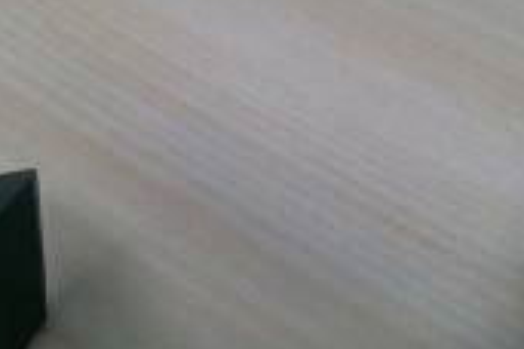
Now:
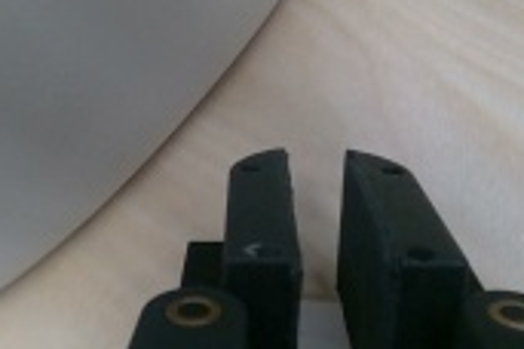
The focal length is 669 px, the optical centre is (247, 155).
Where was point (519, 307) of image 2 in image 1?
on the gripper
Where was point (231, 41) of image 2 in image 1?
out of view
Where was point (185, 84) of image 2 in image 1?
out of view
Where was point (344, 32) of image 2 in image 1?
out of view
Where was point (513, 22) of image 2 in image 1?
out of view
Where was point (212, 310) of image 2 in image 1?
on the gripper
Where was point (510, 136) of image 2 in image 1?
out of view
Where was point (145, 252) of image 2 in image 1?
out of view
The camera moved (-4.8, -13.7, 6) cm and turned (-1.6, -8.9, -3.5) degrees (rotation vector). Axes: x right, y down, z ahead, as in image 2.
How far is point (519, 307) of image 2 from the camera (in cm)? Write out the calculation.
Match in image 1: it moves with the camera, so can't triangulate
Estimated depth ≈ 6.8 cm
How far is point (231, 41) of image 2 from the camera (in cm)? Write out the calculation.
Match in image 1: out of view, so can't triangulate
Estimated depth ≈ 13.1 cm
